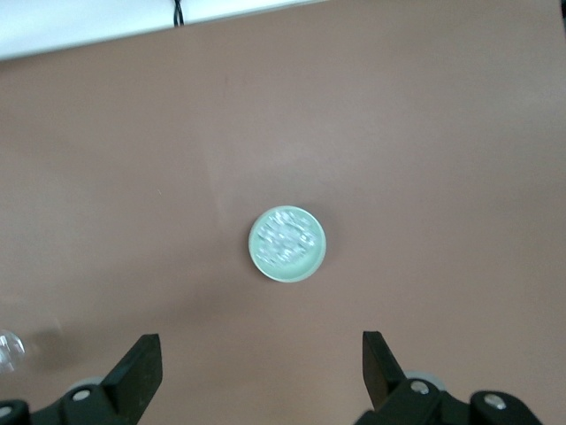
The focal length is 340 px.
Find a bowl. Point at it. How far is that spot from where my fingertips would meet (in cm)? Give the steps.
Where the fingertips would meet: pixel (262, 338), depth ≈ 16.4 cm
Bowl: pixel (258, 258), depth ≈ 62.3 cm
Ahead = object depth - fingertip depth = 62.3 - 16.4 = 45.9 cm
Right of the fingertips ≈ -3.7 cm
Down from the fingertips ≈ 2.0 cm
Distance = √(ahead² + right² + down²) = √(45.9² + (-3.7)² + 2.0²) = 46.1 cm
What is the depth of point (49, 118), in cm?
61.5
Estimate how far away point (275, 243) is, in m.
0.627
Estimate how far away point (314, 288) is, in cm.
66.7
